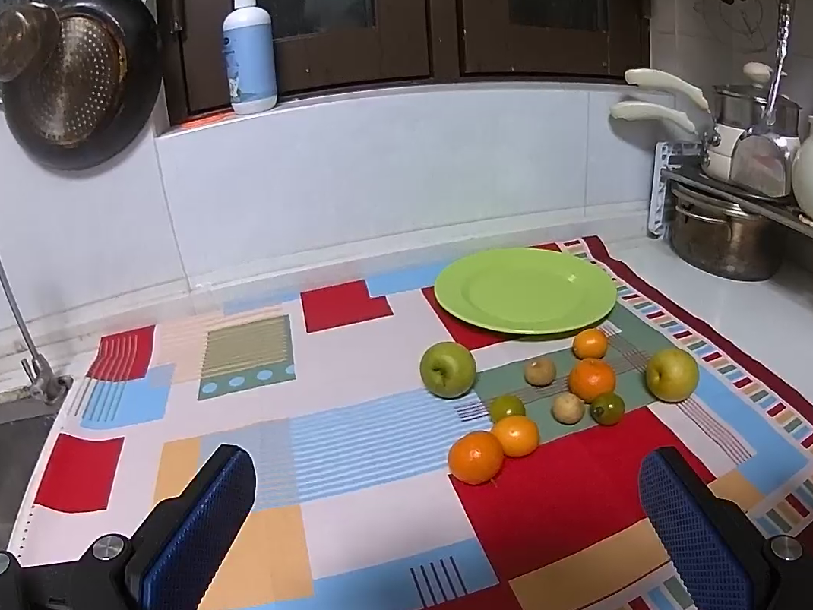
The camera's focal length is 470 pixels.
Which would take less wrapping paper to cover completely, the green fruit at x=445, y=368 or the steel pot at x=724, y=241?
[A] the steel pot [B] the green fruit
[B]
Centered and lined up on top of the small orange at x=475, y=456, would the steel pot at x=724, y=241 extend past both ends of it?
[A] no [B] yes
[B]
